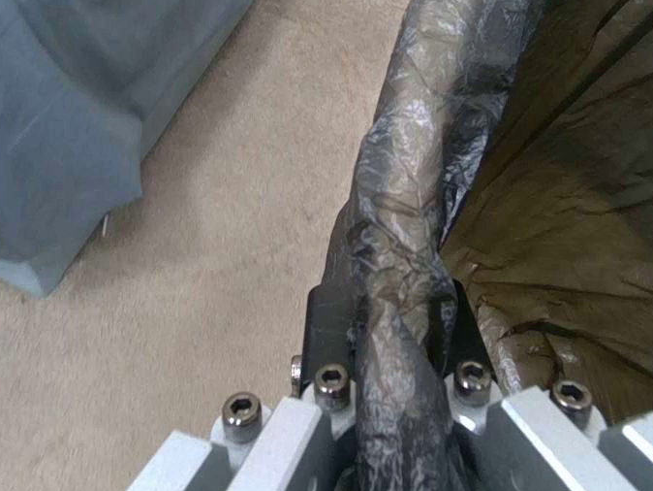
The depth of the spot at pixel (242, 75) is 77.4 centimetres.
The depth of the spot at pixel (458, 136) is 14.2 centimetres.
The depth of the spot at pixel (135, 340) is 55.2 centimetres.
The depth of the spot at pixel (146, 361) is 54.2 centimetres.
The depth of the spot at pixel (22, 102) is 37.7 centimetres.
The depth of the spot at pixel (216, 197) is 65.7 centimetres.
